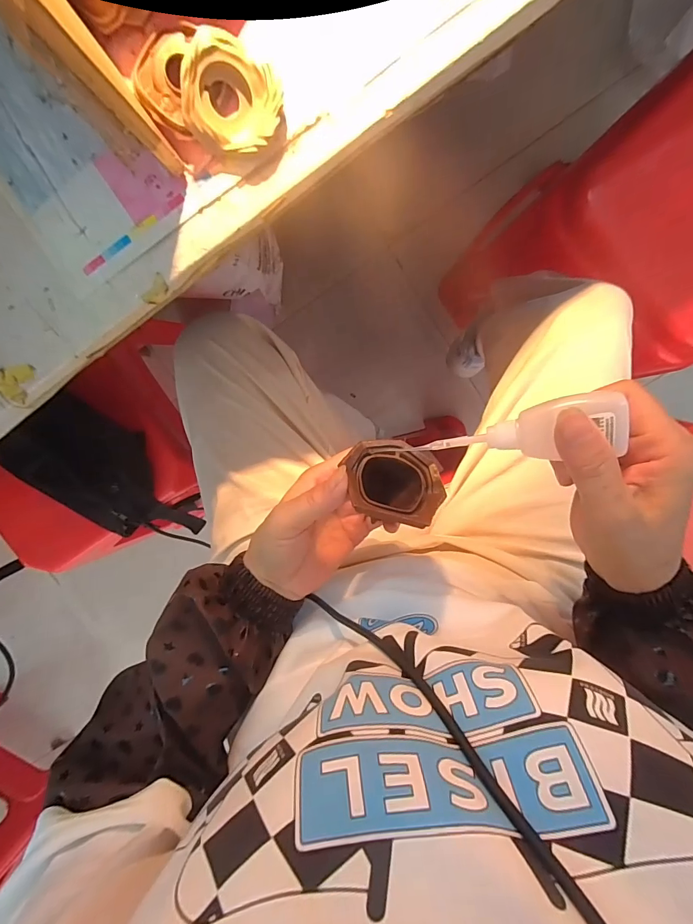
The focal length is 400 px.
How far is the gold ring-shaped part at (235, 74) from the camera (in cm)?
21.0
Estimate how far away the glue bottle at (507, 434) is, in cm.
21.8
